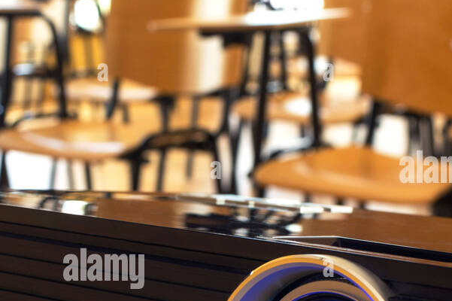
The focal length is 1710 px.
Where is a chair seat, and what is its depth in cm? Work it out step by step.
Location: (349, 177)
Edge pixels: (257, 168), (451, 187)
Size in the image = sqrt((451 - 257)**2 + (187 - 168)**2) = 195 px
Physical size ~ 37.1 cm
Depth = focal length * physical size / size in the image = 1710 * 37.1 / 195 = 325.3 cm
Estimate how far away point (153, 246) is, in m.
1.838
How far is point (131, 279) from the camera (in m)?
1.863
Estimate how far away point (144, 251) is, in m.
1.845
